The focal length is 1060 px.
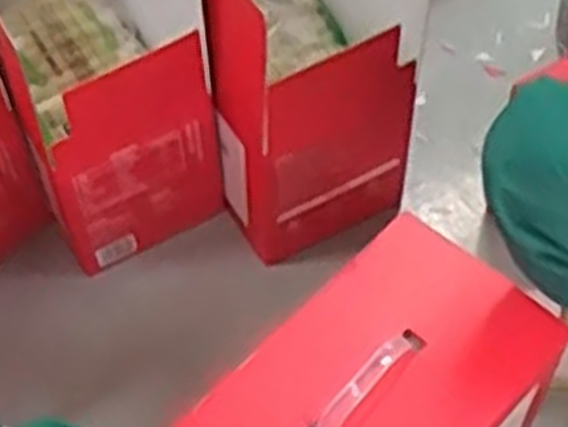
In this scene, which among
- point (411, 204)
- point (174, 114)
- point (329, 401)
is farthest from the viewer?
point (411, 204)

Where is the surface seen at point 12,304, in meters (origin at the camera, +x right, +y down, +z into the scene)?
(-0.295, 0.099, 1.132)

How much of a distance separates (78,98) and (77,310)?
30.7 cm

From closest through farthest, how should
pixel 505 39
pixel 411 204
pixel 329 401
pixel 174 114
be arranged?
pixel 329 401 < pixel 174 114 < pixel 411 204 < pixel 505 39

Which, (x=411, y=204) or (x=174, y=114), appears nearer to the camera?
(x=174, y=114)

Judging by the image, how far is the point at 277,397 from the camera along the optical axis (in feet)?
2.67

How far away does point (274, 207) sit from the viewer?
1.05 metres

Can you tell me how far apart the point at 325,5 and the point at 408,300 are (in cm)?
39.3

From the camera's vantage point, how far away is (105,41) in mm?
1093

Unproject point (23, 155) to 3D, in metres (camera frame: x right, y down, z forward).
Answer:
(-0.261, -0.058, 1.039)

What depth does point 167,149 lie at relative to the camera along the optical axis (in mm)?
1026

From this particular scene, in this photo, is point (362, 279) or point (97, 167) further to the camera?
point (97, 167)

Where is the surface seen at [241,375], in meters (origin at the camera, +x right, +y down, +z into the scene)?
(-0.034, 0.127, 0.833)

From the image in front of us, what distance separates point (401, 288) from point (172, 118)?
0.28 metres

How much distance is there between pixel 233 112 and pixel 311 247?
0.24 m

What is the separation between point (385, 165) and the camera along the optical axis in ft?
3.66

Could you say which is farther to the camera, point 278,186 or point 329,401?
point 278,186

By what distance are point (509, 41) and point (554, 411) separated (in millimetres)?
492

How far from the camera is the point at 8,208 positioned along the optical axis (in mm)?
1088

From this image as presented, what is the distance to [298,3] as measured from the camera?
1107 mm

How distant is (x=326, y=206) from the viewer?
1.11 metres

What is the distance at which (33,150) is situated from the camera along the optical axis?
1.05 meters

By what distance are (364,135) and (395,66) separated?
86 mm
